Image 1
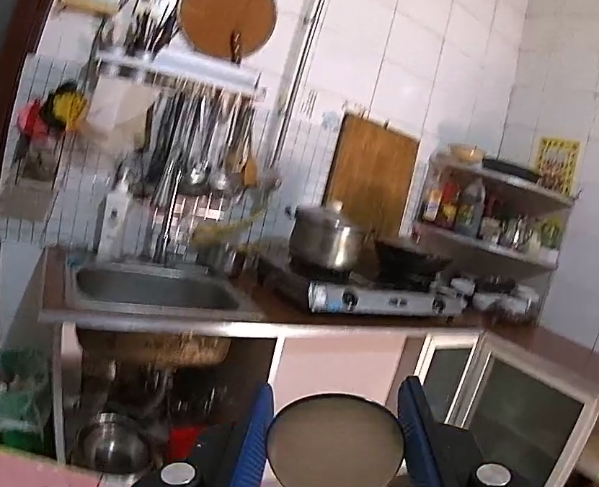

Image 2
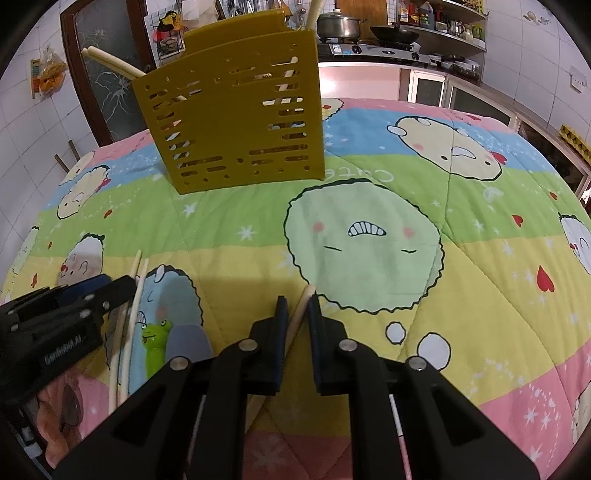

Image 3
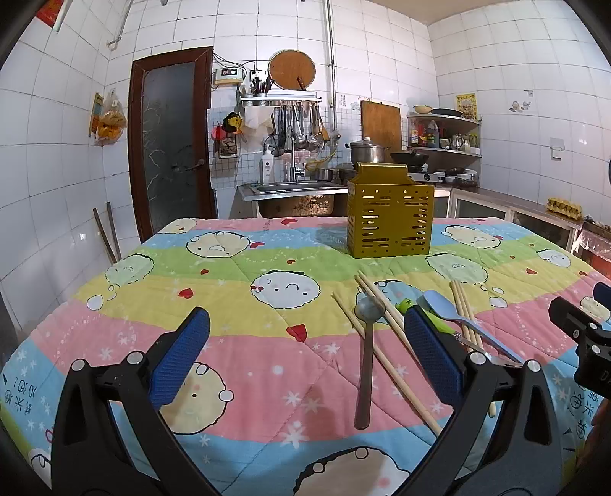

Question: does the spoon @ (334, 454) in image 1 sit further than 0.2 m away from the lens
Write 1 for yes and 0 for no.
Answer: 0

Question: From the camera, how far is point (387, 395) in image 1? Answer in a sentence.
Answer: That's 1.51 m.

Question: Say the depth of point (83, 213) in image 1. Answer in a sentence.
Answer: That's 1.35 m.

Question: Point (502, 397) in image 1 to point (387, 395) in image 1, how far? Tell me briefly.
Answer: About 0.46 m, straight-line.

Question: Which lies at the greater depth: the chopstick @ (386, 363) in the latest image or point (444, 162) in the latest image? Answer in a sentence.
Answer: Point (444, 162) in the latest image is further.

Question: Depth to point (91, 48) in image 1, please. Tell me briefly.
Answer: 1.23 m.

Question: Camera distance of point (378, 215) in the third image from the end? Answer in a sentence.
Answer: Point (378, 215) in the third image from the end sits about 1.93 m away.

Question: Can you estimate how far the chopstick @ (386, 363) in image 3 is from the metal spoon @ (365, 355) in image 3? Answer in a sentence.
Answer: I get 0.02 m.

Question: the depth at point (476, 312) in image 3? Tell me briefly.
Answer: Depth: 0.23 m.

